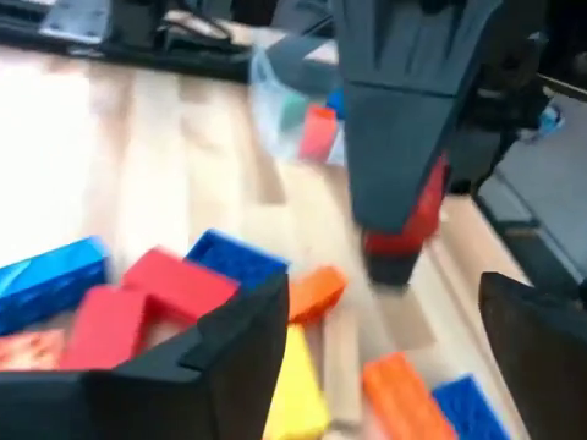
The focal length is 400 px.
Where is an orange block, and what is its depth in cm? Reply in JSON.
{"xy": [314, 292], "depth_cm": 26.3}
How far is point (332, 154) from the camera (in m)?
0.41
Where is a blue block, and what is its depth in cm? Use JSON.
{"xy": [16, 295], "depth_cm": 19.9}
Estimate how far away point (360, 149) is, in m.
0.10
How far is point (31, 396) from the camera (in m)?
0.04
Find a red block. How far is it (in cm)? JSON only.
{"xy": [187, 289], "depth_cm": 23.4}
